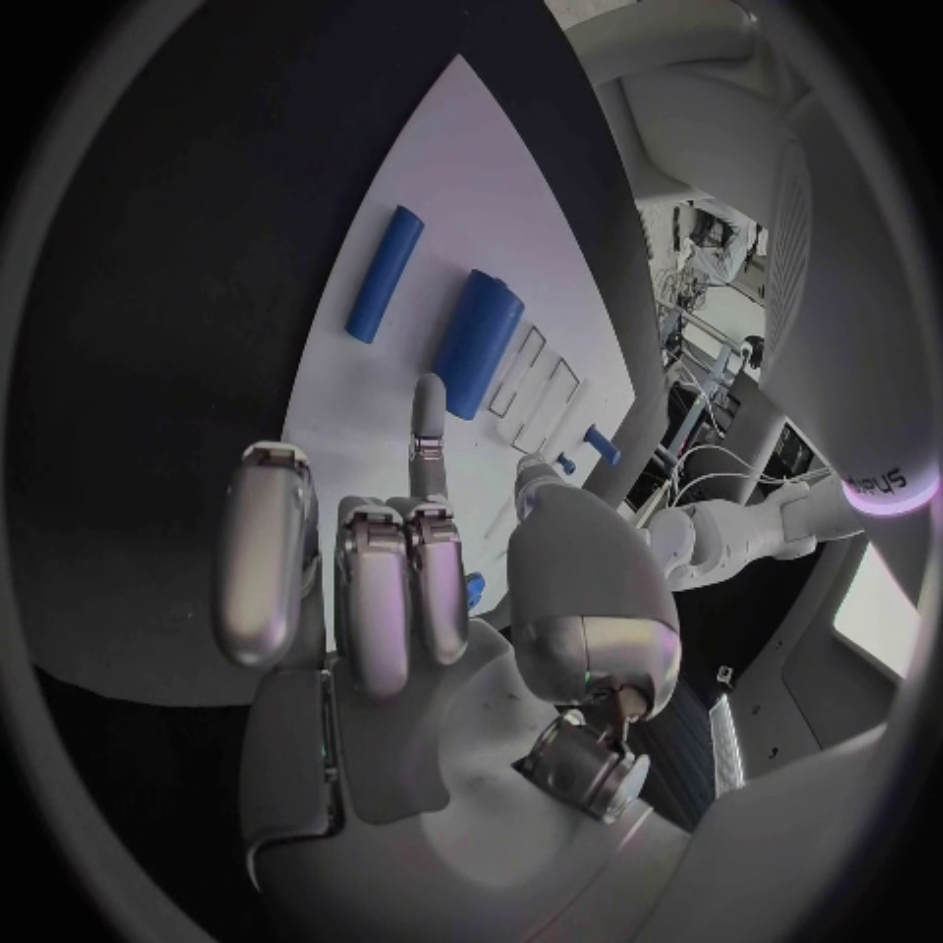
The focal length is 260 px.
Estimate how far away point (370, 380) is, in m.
0.132
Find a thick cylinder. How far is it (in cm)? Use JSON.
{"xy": [480, 338], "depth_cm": 12.3}
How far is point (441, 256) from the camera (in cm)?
11.6
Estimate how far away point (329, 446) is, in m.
0.137
